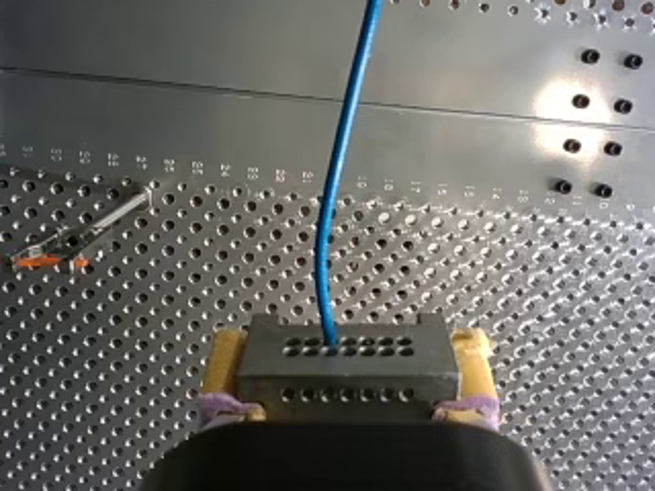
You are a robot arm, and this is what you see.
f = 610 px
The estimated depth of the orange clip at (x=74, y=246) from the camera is 32.4 centimeters.
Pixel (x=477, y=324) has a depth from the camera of 48.3 centimeters.
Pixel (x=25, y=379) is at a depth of 49.8 centimeters.
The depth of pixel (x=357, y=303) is 47.8 centimeters.
